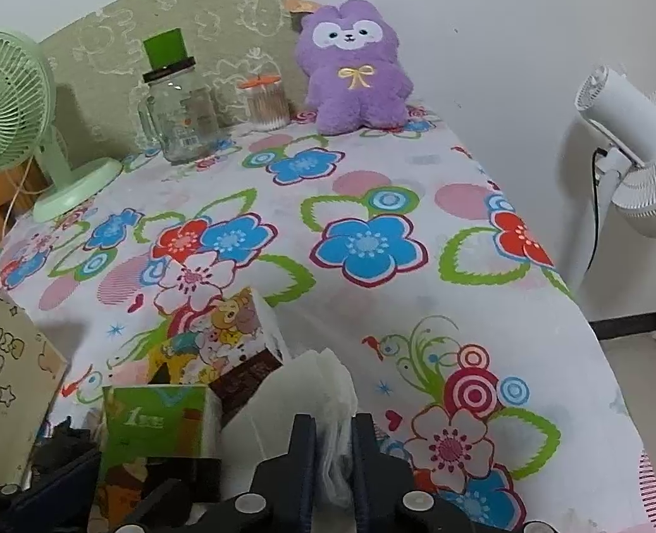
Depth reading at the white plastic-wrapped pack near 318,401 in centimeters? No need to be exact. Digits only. 12
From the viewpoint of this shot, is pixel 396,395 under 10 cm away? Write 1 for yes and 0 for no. 0
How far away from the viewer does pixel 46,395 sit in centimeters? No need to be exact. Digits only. 20
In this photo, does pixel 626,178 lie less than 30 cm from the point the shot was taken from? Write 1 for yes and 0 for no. 0
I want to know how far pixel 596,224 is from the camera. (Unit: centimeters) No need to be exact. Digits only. 54
